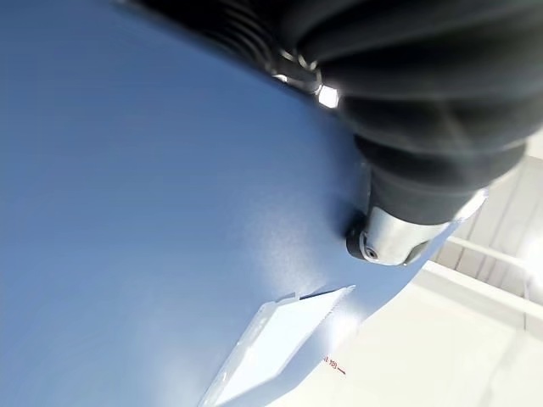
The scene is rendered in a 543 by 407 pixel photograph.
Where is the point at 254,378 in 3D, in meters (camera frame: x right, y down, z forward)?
(-0.015, 0.105, 0.174)

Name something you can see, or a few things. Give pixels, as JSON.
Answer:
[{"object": "blue cover", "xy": [153, 212]}]

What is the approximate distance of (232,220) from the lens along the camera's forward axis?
3.36 inches

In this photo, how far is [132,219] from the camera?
68 millimetres

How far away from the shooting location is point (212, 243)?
8.7 centimetres

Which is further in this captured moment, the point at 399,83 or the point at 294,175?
the point at 294,175

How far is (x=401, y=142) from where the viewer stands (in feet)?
0.22

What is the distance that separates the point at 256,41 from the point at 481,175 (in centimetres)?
6.2

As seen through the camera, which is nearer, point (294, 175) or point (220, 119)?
point (220, 119)

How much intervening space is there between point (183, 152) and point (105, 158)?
16 mm

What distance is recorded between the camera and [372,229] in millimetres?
97

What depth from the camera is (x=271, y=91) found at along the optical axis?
6.4 cm

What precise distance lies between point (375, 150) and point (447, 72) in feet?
0.10

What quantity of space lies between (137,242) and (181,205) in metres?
0.02

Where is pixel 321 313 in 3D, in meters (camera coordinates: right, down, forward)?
(0.026, 0.058, 0.162)

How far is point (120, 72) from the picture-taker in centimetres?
5.0

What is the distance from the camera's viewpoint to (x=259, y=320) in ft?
0.43
